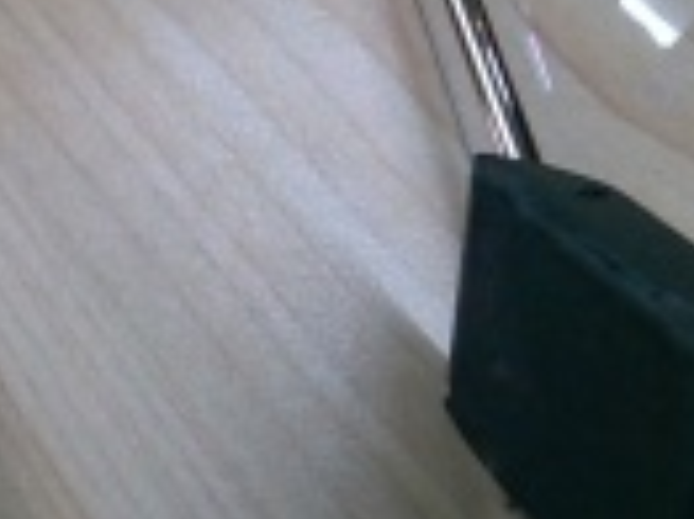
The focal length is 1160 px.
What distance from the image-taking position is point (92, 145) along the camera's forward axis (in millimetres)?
117

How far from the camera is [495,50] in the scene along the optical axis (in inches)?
5.20

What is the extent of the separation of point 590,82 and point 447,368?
0.126 feet

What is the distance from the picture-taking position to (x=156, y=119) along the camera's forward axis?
12.0cm

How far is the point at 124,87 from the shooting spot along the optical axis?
12.1cm

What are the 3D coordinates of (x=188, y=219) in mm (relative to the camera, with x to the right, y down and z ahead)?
(-16, -4, 116)

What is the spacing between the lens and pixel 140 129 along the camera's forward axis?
11.9cm

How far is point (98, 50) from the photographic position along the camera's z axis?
0.122 metres

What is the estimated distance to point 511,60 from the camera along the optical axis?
0.132 meters

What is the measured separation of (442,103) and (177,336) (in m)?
0.040

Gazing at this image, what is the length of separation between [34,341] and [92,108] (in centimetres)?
2.7

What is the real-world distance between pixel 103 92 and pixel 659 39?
0.202 feet

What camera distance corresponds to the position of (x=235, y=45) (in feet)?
0.414

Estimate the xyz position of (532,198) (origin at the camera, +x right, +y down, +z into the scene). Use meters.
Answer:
(0.012, -0.004, 0.087)

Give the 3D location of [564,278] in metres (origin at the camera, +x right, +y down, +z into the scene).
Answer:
(0.014, 0.001, 0.082)

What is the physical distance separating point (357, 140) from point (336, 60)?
0.034ft

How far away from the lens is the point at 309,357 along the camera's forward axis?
4.40 inches
